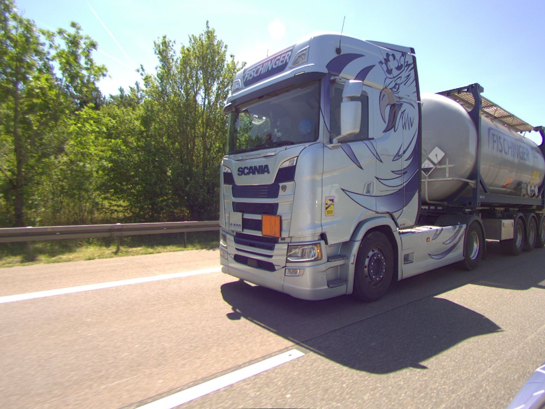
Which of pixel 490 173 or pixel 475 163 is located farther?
pixel 490 173

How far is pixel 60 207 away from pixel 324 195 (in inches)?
461

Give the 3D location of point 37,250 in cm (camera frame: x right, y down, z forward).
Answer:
(-661, 124, 960)

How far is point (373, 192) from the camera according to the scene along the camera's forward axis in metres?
4.93

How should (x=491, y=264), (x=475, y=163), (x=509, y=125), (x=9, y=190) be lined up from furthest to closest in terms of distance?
(x=9, y=190), (x=509, y=125), (x=491, y=264), (x=475, y=163)

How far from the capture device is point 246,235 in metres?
6.14

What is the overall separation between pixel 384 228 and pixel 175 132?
10562 millimetres

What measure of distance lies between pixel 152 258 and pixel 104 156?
24.0 feet

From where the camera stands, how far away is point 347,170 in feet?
14.9

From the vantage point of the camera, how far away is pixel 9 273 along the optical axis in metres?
6.47

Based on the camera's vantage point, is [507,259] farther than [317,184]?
Yes

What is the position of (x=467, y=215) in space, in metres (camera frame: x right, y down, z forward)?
(4.35, 0.24, 7.49)

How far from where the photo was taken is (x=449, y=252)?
21.2 feet

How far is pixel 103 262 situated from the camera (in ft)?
24.8

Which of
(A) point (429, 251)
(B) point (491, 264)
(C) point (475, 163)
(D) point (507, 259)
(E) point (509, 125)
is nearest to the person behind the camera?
(A) point (429, 251)

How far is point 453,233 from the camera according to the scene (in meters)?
6.49

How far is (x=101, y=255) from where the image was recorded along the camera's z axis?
329 inches

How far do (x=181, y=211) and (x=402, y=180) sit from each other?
11007mm

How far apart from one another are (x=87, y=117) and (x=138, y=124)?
8.56 ft

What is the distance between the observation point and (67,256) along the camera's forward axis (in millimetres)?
8029

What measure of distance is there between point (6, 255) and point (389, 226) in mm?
9022

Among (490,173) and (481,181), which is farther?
(490,173)

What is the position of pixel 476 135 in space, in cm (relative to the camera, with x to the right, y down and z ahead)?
(438, -142, 722)
